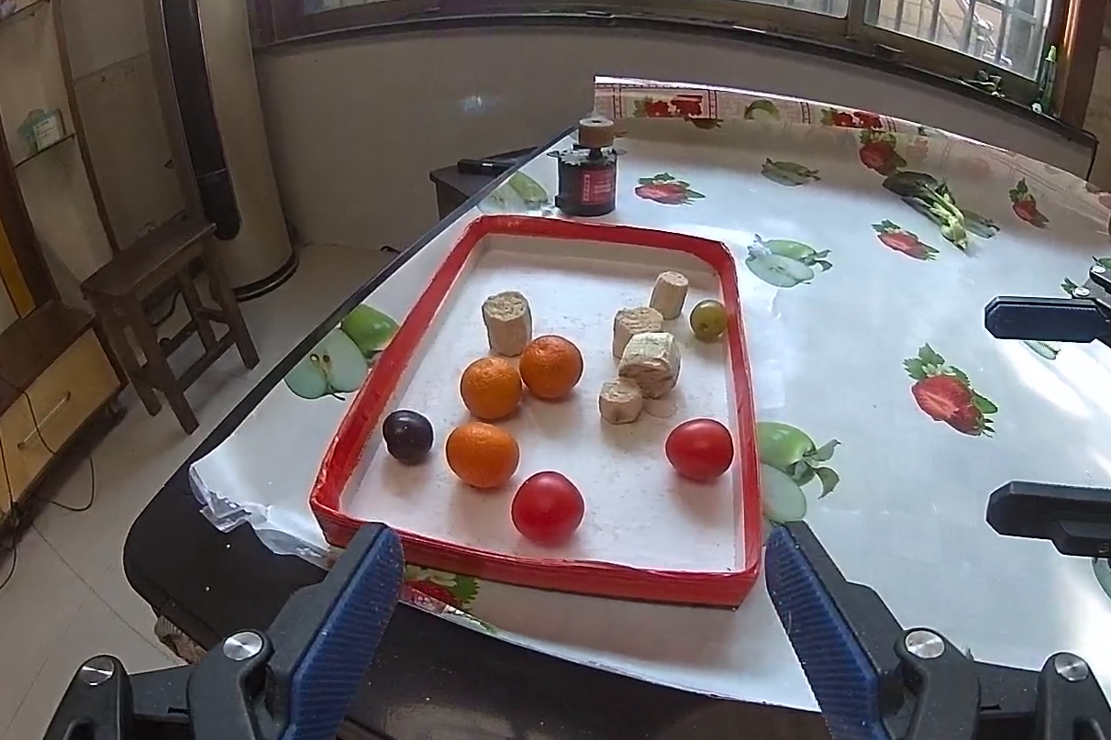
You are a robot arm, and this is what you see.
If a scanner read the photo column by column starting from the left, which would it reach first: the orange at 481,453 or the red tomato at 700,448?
the orange

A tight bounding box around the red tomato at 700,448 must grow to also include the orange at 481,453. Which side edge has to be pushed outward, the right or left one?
left

